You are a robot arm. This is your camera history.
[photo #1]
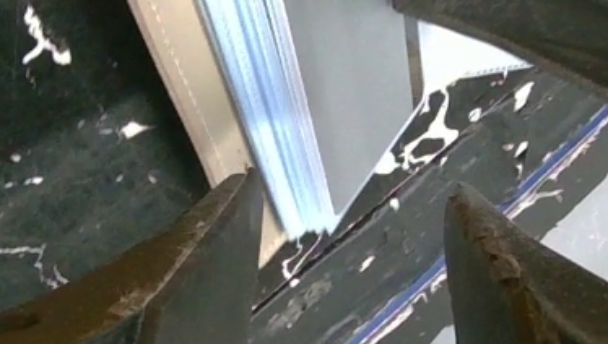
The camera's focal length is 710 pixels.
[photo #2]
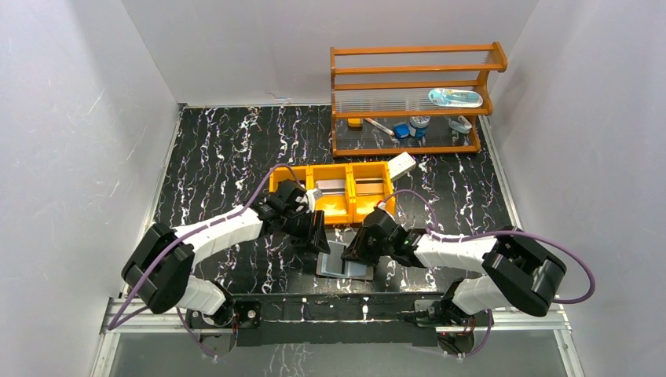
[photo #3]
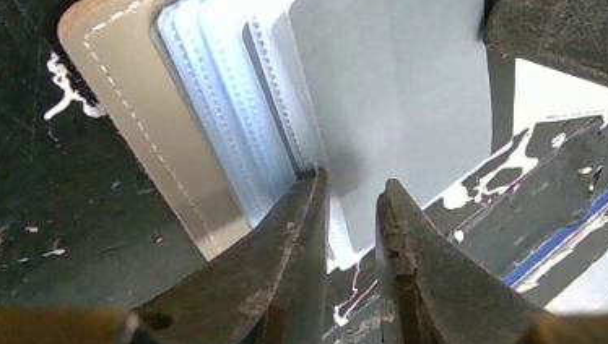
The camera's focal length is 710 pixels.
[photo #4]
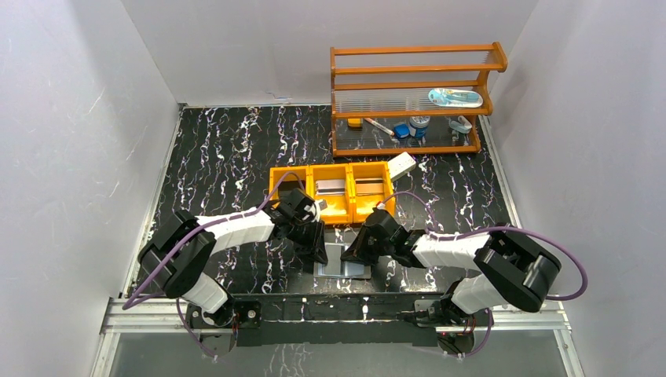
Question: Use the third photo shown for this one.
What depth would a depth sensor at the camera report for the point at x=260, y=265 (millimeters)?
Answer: 94mm

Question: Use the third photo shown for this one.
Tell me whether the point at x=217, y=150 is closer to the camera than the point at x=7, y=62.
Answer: No

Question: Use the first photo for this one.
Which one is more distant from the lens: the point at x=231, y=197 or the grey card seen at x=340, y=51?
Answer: The grey card seen at x=340, y=51

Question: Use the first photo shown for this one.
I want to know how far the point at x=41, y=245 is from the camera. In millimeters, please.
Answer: 183mm

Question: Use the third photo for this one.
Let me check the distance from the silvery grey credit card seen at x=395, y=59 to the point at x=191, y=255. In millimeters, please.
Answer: 63mm

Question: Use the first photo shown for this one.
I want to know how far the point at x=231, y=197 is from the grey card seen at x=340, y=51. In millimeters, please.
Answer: 63mm

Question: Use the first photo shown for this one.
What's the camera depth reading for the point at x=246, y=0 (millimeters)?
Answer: 147mm

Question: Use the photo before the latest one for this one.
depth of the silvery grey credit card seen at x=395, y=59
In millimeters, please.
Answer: 141mm

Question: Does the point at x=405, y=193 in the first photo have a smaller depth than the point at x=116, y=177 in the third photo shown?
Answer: No

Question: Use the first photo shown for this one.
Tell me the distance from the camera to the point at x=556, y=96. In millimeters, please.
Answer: 305mm

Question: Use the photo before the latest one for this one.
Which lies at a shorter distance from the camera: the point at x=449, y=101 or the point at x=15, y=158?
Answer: The point at x=15, y=158

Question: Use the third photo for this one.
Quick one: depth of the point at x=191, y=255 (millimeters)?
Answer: 161mm

